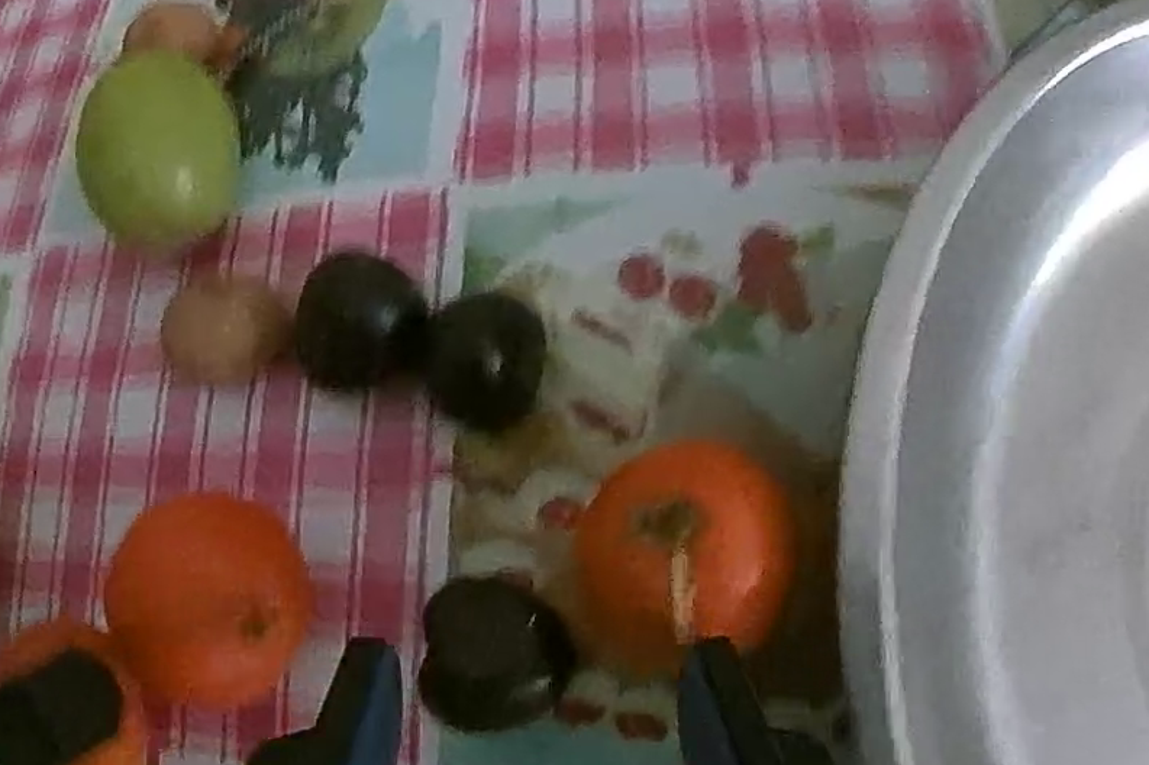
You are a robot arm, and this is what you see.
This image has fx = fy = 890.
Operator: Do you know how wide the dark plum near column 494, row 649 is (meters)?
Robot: Roughly 0.026 m.
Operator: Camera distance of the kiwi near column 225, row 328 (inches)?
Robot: I'd say 6.7 in.
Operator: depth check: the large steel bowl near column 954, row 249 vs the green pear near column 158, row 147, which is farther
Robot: The farther one is the green pear.
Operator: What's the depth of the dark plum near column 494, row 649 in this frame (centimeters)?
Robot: I'd estimate 14.2 cm.
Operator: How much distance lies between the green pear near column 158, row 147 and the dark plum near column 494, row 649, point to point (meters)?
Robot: Roughly 0.124 m.
